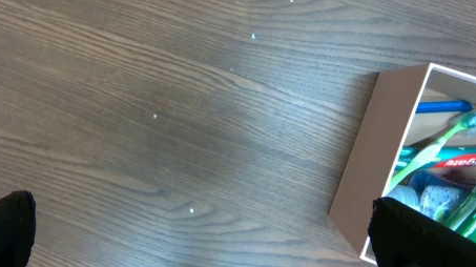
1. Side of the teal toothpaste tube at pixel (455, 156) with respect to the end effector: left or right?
right
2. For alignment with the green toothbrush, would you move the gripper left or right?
right
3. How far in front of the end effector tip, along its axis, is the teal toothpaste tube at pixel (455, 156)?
approximately 23.5 centimeters
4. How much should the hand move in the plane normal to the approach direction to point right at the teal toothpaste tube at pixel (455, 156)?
27.7 centimeters to the right; 16.1 centimeters down
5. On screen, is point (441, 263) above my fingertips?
no
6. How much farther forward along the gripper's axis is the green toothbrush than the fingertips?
approximately 25.3 centimeters
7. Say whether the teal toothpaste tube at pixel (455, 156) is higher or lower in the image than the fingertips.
higher
